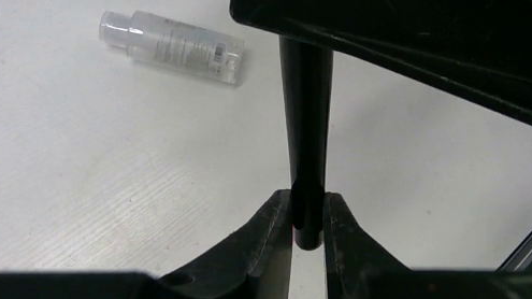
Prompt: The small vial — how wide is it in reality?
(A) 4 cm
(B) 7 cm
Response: (A)

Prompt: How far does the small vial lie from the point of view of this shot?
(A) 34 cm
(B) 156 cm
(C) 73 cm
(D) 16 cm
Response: (A)

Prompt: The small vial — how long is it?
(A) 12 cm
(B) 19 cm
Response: (A)

